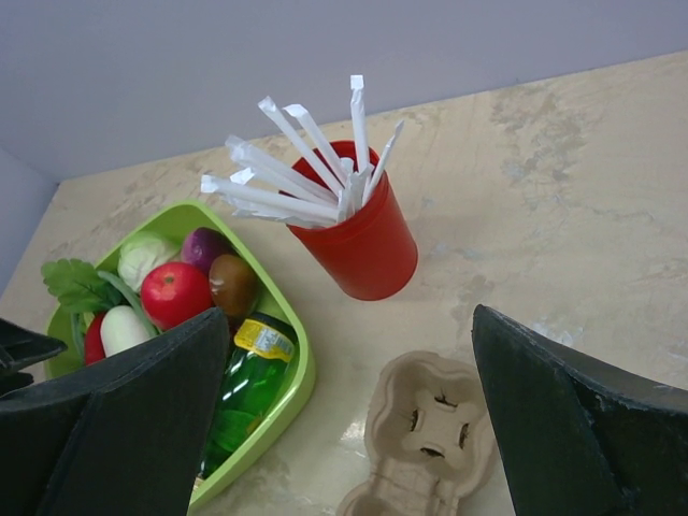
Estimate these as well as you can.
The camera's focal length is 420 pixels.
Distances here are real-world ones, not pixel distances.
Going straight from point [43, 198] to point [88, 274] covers 18.8 inches.
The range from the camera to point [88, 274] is 20.9 inches.
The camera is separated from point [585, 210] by 18.0 inches.
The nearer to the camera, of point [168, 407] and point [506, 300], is point [168, 407].
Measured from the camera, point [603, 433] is 2.8 inches away.
